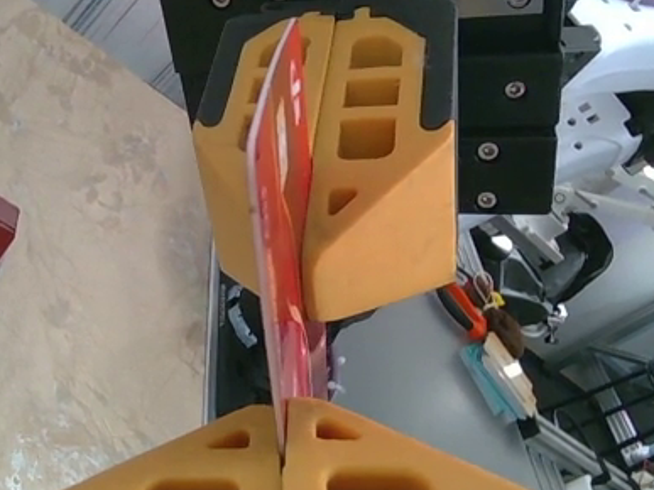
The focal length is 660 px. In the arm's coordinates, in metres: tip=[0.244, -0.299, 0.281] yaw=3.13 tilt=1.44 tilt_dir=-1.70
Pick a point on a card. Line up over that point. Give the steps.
Card: pixel (284, 279)
Spot straight below the gripper: (279, 430)
Gap right in the image ≈ -0.012 m
Gap up in the image ≈ 0.010 m
Image right, in the arm's axes = (cos(yaw), sin(yaw)) = (cos(3.13), sin(3.13)) = (-1.000, 0.012)
Image up, in the arm's axes = (-sin(yaw), cos(yaw)) = (-0.012, -1.000)
Move = gap right * image right + gap up * image up = -0.012 * (-1.000, 0.012) + 0.010 * (-0.012, -1.000) = (0.012, -0.010) m
Goal = tip + move = (0.244, -0.299) + (0.012, -0.010) = (0.256, -0.309) m
Distance to move = sqrt(0.012^2 + (-0.010)^2) = 0.016 m
Lined up already (within 0.02 m)? 0.016 < 0.02, so yes
